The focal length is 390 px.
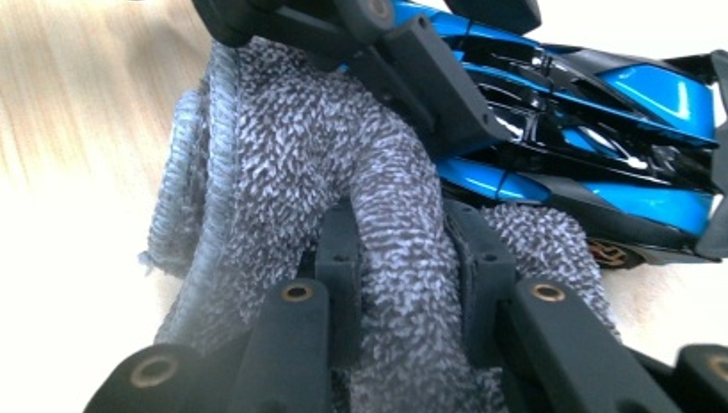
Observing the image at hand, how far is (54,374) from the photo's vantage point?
0.11 meters

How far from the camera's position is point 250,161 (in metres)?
0.08

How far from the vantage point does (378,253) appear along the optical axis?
0.227 feet

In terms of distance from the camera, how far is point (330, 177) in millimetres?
83

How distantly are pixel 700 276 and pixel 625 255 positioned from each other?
0.126 feet

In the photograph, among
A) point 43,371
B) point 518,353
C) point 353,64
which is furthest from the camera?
point 43,371

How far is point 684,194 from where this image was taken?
103 mm

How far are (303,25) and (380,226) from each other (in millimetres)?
45

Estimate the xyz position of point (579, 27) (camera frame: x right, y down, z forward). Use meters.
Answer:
(0.092, -0.077, 0.164)

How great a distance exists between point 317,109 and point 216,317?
4.8 cm

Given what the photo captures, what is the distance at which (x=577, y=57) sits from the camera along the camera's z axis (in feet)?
0.39

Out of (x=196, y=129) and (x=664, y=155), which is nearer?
(x=196, y=129)

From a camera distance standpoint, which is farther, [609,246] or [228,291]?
[609,246]

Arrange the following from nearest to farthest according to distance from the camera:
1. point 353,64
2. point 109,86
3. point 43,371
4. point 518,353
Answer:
point 518,353
point 353,64
point 43,371
point 109,86

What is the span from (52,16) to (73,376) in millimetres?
153

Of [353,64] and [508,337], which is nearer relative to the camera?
[508,337]

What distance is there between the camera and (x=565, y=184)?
107 millimetres

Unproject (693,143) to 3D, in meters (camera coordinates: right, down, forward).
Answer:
(0.093, -0.018, 0.108)

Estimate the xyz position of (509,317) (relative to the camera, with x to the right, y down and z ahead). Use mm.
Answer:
(24, 18, 63)

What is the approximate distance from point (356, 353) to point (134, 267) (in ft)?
0.32

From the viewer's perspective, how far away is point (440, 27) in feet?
0.41

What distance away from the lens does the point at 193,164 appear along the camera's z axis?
3.14 inches

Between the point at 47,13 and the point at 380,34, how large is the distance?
176mm
